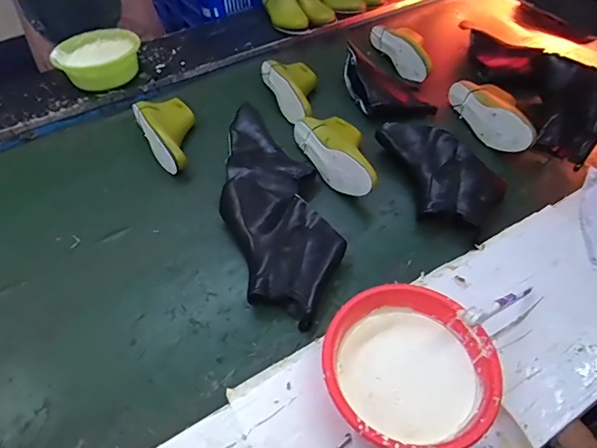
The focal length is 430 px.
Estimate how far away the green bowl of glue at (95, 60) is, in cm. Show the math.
Edge pixels: (49, 59), (138, 59)
Real size ~ 20.8 cm
Size in the image = 138 - 49 = 89 px
Depth = focal length * real size / size in the image = 430 * 20.8 / 89 = 100.5 cm
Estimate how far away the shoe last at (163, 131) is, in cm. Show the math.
Edge pixels: (138, 101), (175, 175)
Real size ~ 16.7 cm
Size in the image = sqrt((175 - 138)**2 + (175 - 101)**2) = 83 px
Depth = focal length * real size / size in the image = 430 * 16.7 / 83 = 86.5 cm
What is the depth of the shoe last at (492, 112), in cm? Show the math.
Edge pixels: (462, 80), (523, 151)
Real size ~ 19.1 cm
Size in the image = sqrt((523 - 462)**2 + (151 - 80)**2) = 94 px
Depth = focal length * real size / size in the image = 430 * 19.1 / 94 = 87.4 cm
